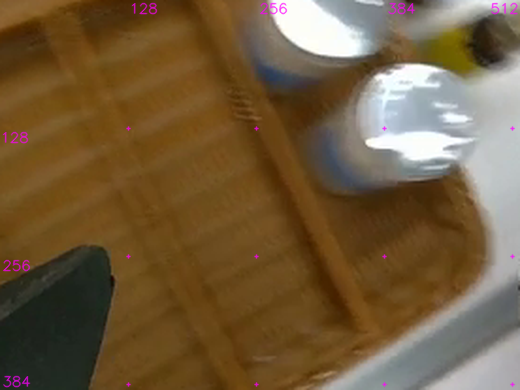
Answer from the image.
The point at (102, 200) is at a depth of 0.481 m.
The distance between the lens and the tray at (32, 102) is 0.473 m.
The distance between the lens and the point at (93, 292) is 0.146 m.
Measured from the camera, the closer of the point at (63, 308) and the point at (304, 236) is the point at (63, 308).
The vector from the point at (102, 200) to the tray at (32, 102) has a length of 0.074 m.
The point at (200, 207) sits 0.495 m from the camera.
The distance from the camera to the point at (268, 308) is 0.503 m.
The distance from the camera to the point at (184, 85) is 0.492 m.
